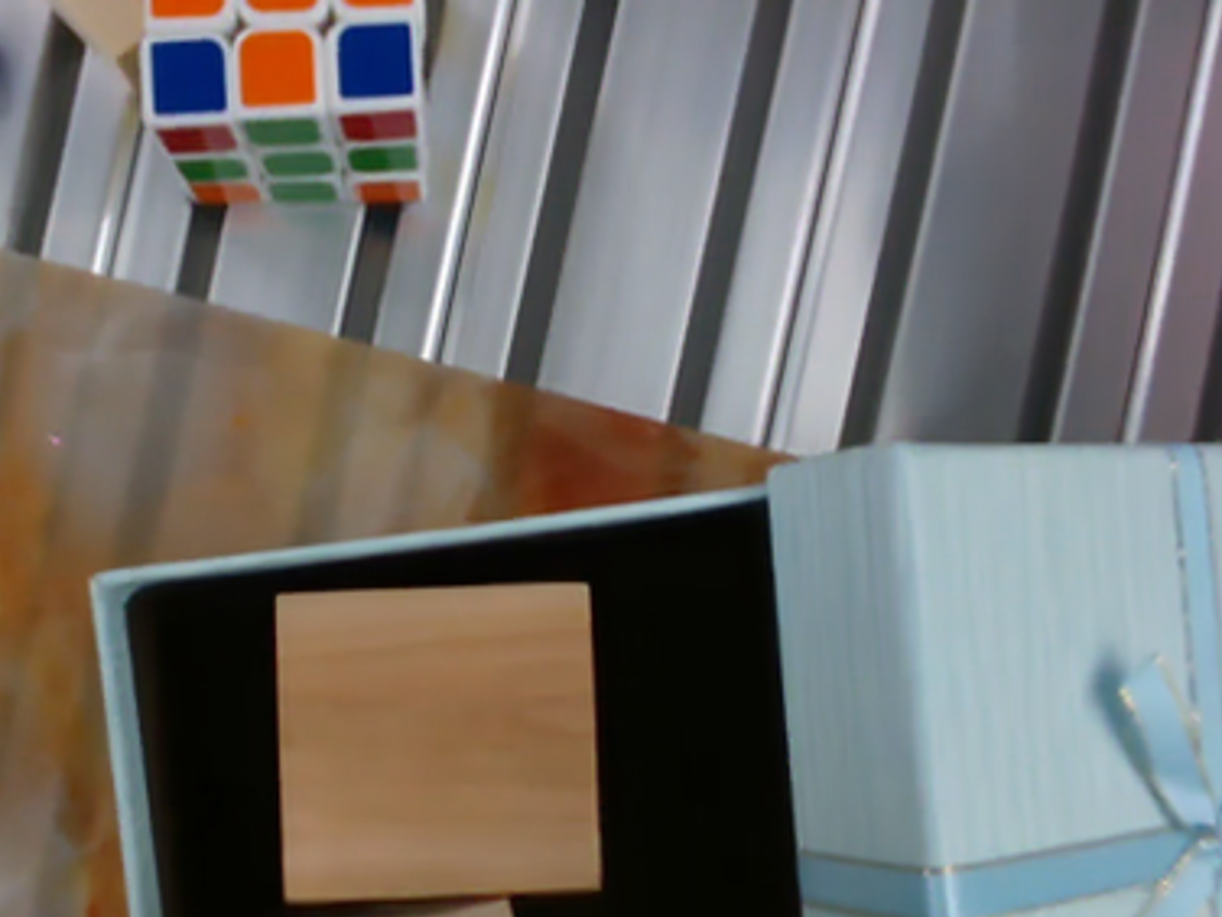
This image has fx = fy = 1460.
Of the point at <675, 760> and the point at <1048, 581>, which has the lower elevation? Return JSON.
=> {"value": "point at <675, 760>"}
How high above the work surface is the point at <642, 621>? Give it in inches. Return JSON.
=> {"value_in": 2.3}
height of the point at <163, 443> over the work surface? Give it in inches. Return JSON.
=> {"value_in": 0.0}
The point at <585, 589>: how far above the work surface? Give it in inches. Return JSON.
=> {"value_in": 2.4}
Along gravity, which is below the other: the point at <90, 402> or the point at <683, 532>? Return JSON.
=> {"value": "point at <90, 402>"}
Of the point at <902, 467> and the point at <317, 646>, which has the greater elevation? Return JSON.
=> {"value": "point at <902, 467>"}
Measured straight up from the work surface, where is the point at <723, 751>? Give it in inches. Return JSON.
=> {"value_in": 2.3}
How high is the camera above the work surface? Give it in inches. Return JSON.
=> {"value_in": 13.3}
